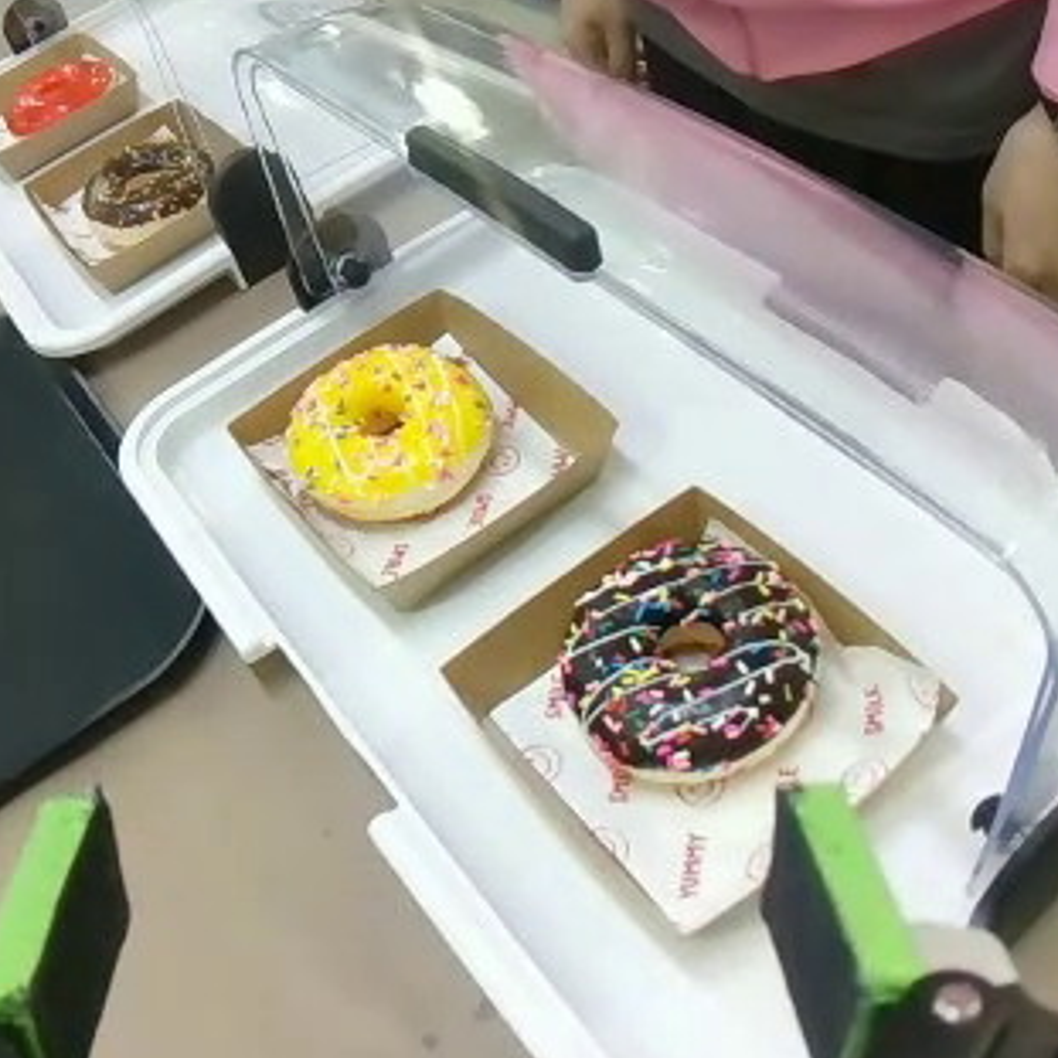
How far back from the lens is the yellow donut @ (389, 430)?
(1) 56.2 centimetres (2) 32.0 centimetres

(1)

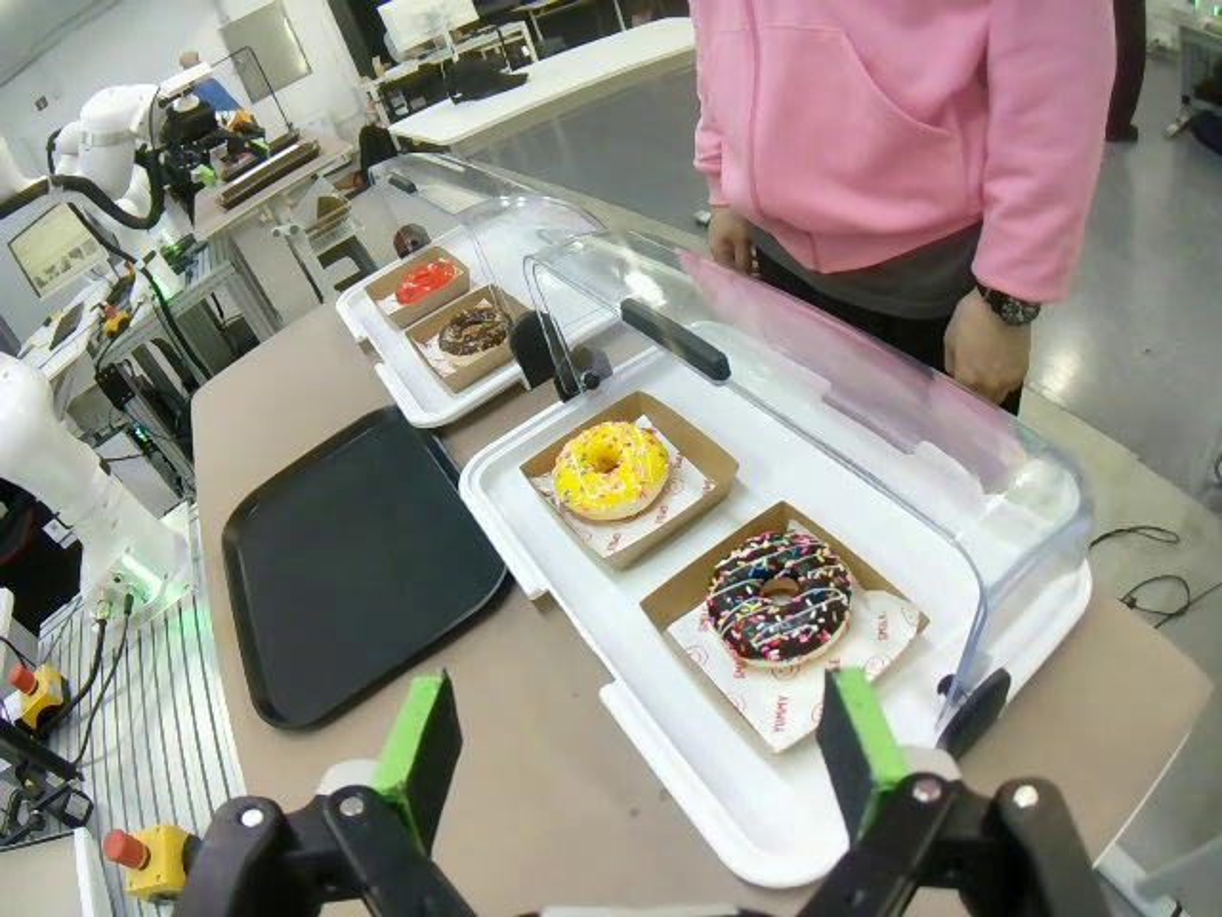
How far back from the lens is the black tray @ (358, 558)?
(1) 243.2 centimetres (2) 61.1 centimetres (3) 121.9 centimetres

(2)

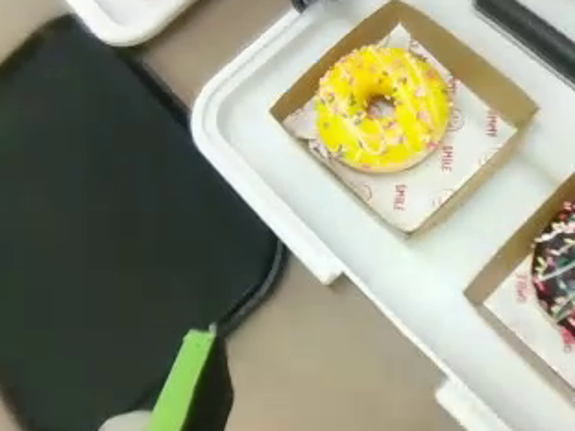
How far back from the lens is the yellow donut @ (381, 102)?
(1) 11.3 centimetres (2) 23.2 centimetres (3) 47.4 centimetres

(3)

